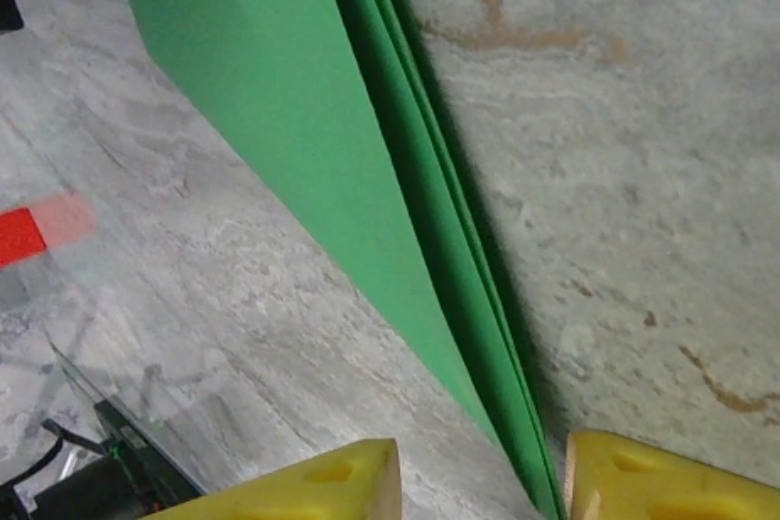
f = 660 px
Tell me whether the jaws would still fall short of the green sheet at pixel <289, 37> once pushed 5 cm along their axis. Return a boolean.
false
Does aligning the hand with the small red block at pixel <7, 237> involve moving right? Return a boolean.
false
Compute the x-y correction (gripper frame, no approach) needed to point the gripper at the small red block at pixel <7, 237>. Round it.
left: 29 cm / down: 11 cm
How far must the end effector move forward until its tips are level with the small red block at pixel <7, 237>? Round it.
29 cm
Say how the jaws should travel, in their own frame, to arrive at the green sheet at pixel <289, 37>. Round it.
left: 3 cm / up: 5 cm / forward: 4 cm
